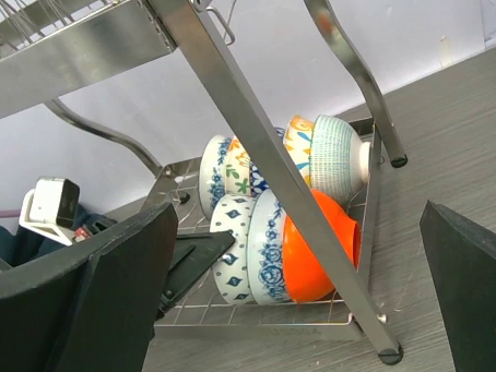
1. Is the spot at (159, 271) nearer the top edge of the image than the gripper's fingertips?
No.
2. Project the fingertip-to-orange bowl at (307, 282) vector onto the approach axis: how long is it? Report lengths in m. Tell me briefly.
Something like 0.079m.
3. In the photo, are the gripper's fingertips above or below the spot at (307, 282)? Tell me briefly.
In the photo, the gripper's fingertips are above the spot at (307, 282).
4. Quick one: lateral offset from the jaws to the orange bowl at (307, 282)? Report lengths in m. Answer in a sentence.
It's 0.006m to the right.
